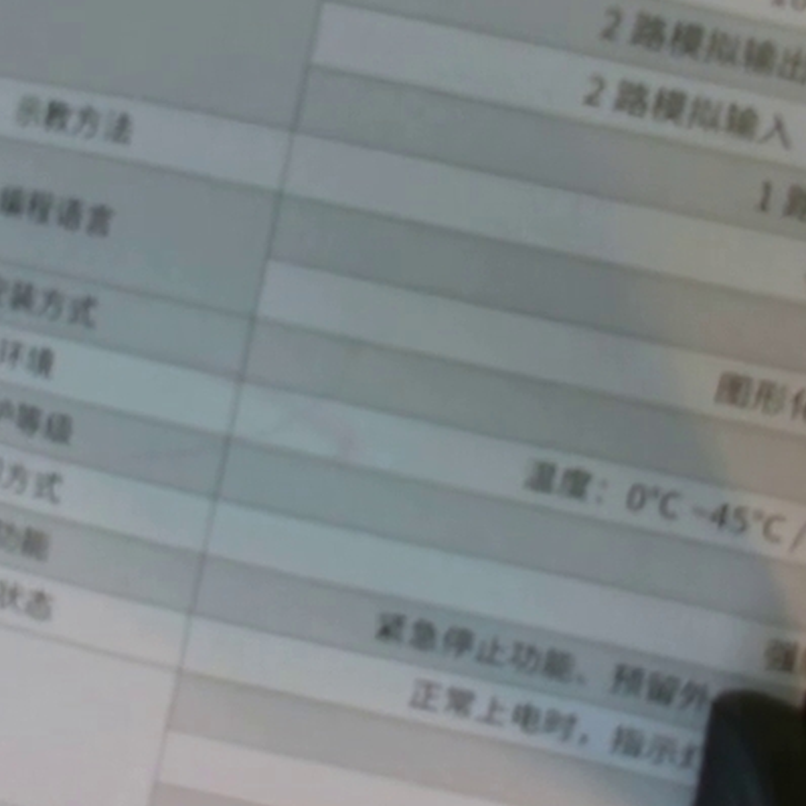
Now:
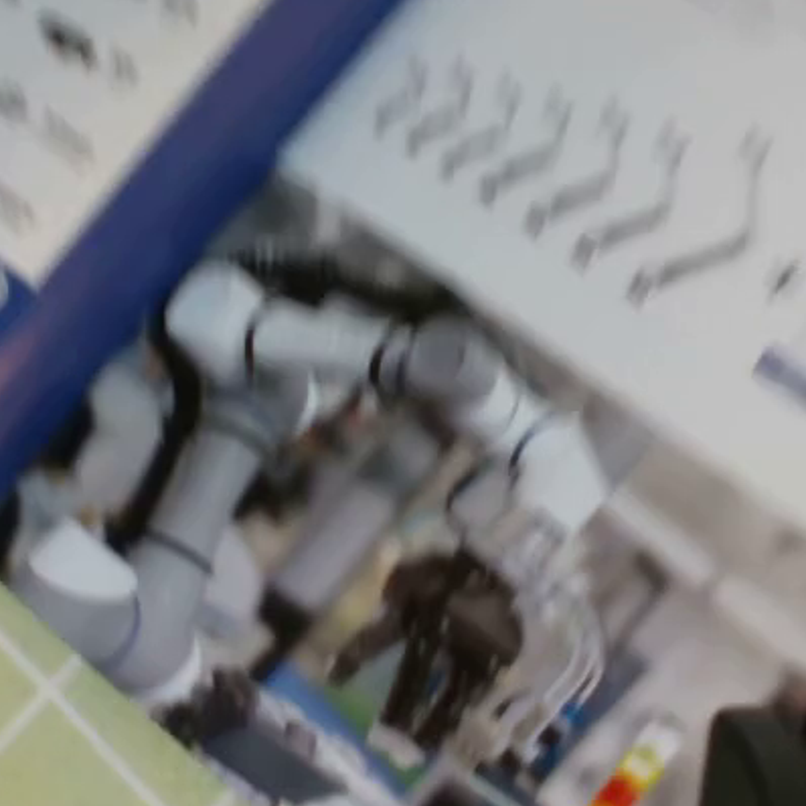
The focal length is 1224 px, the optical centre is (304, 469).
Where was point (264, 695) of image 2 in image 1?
out of view
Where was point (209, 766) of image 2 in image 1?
out of view
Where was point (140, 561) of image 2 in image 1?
out of view
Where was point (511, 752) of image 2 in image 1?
out of view
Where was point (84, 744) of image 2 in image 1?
out of view
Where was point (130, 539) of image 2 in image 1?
out of view
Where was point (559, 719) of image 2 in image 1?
out of view
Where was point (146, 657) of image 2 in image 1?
out of view
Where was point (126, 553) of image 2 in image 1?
out of view
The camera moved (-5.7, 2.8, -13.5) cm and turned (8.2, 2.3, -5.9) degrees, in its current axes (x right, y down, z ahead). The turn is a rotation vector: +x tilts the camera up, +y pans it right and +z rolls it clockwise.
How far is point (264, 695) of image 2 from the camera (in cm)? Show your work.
Match in image 1: out of view, so can't triangulate
Depth by eye ≈ 25.9 cm
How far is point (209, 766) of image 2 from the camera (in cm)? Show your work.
Match in image 1: out of view, so can't triangulate
Depth by eye ≈ 26.3 cm
